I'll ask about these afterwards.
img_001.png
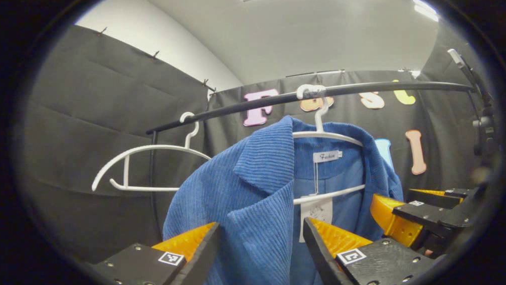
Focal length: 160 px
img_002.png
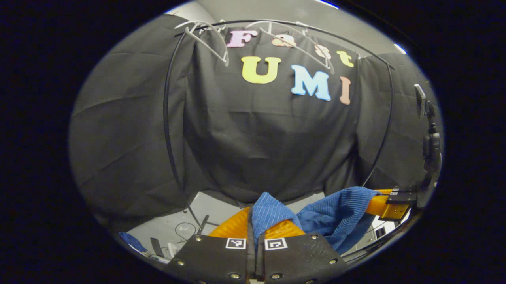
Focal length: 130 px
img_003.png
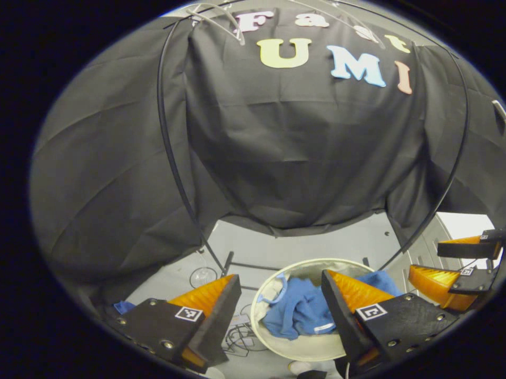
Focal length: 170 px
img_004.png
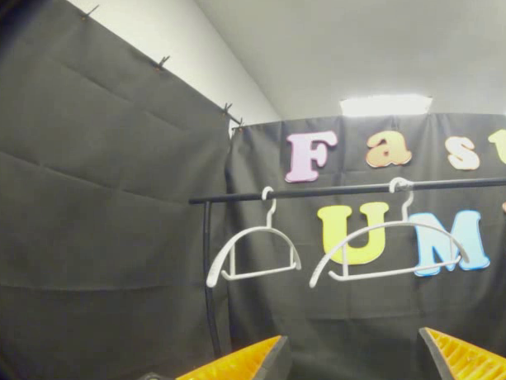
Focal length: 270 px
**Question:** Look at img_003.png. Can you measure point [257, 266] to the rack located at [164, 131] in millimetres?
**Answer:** Estimated: 1019 mm.

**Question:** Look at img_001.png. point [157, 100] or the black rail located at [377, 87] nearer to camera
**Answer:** The black rail located at [377, 87] is in front.

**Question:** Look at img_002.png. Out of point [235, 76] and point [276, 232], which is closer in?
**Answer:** Point [276, 232] is closest.

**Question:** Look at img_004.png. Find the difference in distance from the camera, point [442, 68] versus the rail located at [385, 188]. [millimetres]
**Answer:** 1473 mm farther.

